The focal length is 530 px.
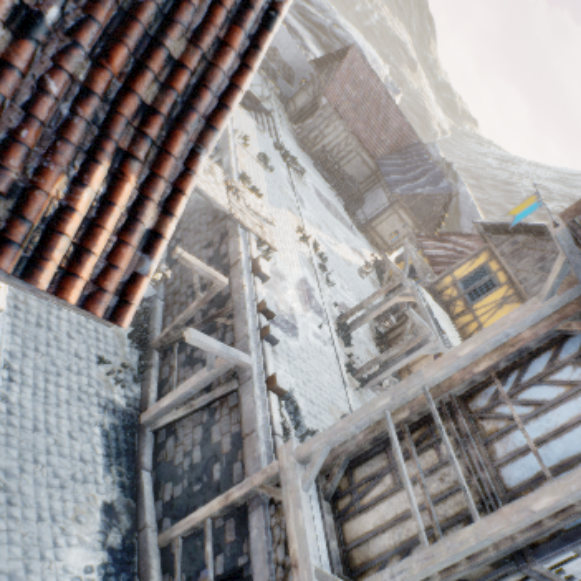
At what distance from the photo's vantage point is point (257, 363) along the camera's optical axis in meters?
12.7

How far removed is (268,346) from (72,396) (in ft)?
14.7

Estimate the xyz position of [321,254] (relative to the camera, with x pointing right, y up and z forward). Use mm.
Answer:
(1422, 1444, 22182)

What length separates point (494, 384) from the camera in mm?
8585

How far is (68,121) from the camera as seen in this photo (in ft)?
12.6

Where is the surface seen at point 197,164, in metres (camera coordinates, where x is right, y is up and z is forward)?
(-0.70, 0.98, 4.49)

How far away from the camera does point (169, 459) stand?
40.0 ft

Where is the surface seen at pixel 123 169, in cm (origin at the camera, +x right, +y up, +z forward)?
(-116, 85, 413)

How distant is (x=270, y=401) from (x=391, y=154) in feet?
89.1

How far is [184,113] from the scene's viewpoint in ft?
14.4

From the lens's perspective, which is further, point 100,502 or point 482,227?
point 482,227

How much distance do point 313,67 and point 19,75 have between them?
3566cm

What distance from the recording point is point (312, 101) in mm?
34394

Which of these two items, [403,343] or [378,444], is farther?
[403,343]

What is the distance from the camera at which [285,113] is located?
3576cm

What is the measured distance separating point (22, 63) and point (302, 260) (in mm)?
16723

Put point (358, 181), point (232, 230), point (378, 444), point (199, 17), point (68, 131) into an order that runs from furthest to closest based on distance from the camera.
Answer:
1. point (358, 181)
2. point (232, 230)
3. point (378, 444)
4. point (199, 17)
5. point (68, 131)

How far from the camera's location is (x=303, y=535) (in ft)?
27.4

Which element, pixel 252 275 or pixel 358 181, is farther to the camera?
pixel 358 181

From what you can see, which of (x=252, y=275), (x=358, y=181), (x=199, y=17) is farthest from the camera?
(x=358, y=181)

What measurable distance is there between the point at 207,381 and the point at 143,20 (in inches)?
365

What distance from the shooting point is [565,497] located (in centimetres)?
593

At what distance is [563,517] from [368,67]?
32.4 m
